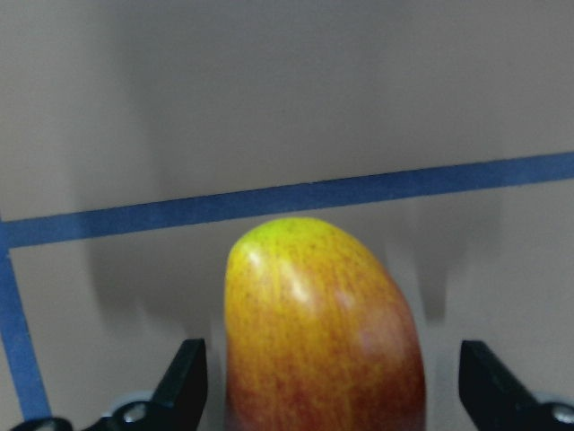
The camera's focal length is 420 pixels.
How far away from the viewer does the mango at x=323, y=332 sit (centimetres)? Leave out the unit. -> 10.8
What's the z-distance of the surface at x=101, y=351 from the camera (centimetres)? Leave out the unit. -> 15.1
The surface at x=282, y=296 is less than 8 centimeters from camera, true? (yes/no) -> No.
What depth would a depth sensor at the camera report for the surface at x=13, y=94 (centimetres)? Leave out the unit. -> 13.4
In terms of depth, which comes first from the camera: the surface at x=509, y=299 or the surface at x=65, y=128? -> surface at x=65, y=128
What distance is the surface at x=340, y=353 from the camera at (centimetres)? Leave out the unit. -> 10.8
